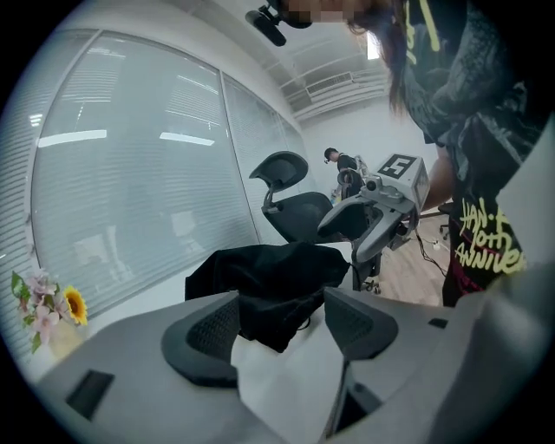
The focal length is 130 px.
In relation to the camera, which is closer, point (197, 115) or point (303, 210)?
point (303, 210)

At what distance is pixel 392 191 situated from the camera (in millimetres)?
160

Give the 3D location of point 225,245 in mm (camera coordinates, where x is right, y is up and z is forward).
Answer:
(-311, -129, 714)

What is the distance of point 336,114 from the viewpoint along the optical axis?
2308 mm

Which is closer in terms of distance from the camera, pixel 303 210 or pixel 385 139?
pixel 303 210

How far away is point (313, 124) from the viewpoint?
2.59m

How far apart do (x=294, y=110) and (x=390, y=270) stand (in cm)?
346.0

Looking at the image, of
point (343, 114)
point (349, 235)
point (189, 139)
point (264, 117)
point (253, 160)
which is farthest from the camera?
point (343, 114)

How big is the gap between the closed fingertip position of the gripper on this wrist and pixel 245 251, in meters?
0.17

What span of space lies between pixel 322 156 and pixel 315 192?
9.004 ft

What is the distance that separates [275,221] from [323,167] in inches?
97.15

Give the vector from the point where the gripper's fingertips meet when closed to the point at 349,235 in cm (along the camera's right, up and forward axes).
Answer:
(12.0, 3.1, 11.1)

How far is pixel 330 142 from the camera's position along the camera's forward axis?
2524mm

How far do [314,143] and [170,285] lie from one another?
3319 millimetres

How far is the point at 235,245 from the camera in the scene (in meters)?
0.77

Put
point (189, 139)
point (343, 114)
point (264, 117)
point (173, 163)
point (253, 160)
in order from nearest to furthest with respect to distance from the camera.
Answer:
point (173, 163) → point (189, 139) → point (253, 160) → point (264, 117) → point (343, 114)

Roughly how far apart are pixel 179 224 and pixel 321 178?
283.1 centimetres

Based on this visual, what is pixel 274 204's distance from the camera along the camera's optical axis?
1.932 ft

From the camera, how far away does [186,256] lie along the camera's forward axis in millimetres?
511

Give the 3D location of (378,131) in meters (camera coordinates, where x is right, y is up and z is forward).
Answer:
(2.073, 1.944, 2.011)

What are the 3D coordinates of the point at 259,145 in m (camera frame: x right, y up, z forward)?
(-0.198, 0.767, 1.157)

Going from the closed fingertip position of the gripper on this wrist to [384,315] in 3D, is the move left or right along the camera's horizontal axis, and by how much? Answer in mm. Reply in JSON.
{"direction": "right", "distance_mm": 38}

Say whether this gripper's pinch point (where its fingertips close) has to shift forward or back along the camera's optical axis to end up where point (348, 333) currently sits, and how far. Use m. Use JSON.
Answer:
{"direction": "back", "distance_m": 0.052}

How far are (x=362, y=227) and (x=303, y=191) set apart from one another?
1.85 m

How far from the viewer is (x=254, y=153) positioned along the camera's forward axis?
42.05 inches

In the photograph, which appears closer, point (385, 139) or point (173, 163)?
point (173, 163)

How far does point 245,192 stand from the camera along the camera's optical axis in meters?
0.90
